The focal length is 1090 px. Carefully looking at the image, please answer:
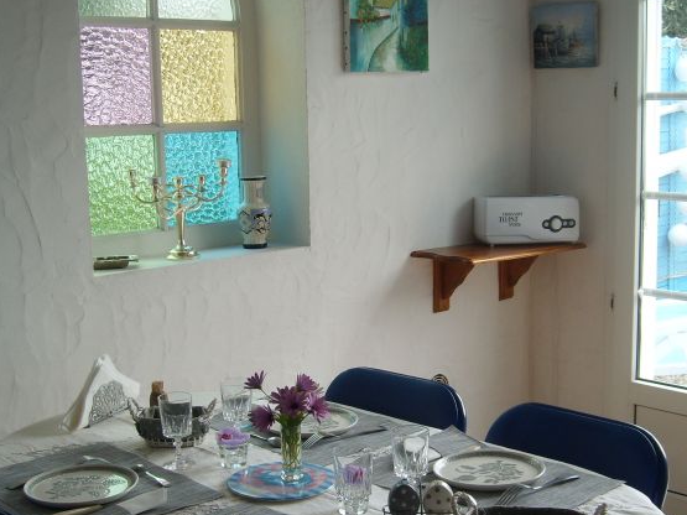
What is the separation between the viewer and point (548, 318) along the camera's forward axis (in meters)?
4.09

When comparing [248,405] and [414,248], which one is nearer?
[248,405]

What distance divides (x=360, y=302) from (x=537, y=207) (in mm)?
732

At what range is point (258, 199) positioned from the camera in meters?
3.34

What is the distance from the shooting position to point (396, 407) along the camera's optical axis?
2816mm

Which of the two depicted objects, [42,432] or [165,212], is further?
[165,212]

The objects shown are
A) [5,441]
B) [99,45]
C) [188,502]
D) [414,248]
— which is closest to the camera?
[188,502]

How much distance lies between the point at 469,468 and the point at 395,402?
2.07 feet

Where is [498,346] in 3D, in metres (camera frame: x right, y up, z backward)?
(0.57, -0.33, -4.02)

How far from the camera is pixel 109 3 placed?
10.1 ft

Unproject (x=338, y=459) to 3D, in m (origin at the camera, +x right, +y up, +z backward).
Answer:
(-0.01, -0.37, -2.00)

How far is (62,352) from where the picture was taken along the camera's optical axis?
2873mm

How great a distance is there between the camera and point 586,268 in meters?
3.93

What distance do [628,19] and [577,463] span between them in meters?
1.86

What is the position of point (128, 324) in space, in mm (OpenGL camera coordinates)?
(-590, -185, -2999)

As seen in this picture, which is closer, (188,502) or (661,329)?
(188,502)

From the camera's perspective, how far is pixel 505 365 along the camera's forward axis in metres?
4.07

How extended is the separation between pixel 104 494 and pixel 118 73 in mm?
1415

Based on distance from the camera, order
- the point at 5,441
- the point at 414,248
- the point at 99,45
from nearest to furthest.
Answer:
the point at 5,441 → the point at 99,45 → the point at 414,248

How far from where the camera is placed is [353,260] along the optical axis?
353 centimetres

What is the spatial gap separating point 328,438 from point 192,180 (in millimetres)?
1194

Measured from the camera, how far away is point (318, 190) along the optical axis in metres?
3.40

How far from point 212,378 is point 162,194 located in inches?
21.9
